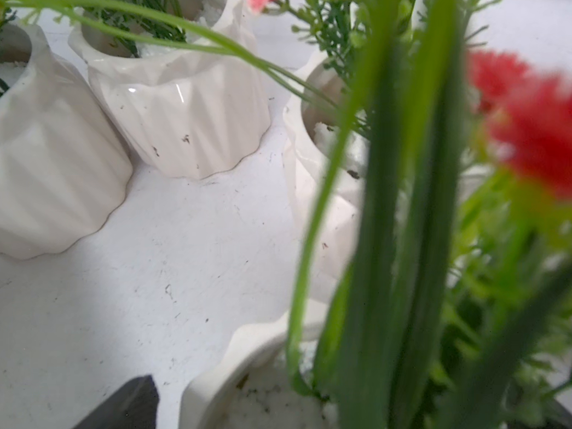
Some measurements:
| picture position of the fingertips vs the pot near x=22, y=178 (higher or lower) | lower |
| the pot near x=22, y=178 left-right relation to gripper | left |
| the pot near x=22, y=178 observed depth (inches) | 6 |
